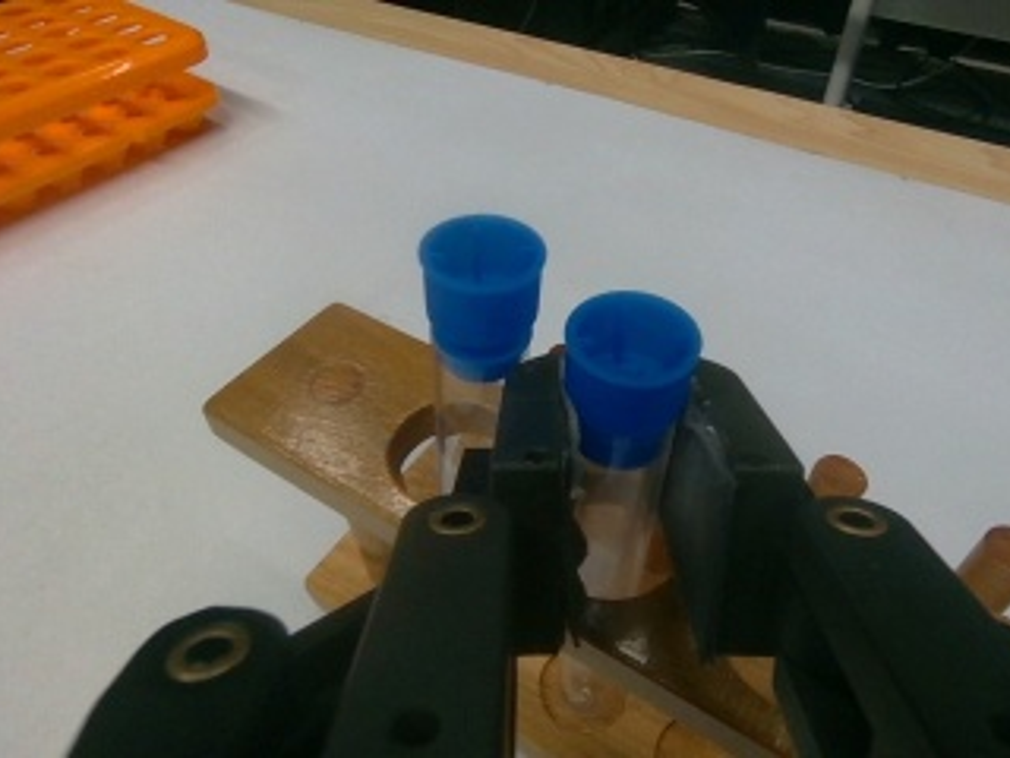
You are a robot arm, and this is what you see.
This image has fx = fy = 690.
more distant of the blue-capped test tube at 635,339 / the orange rack at 39,90: the orange rack
real length of the blue cap at 481,251: 2 cm
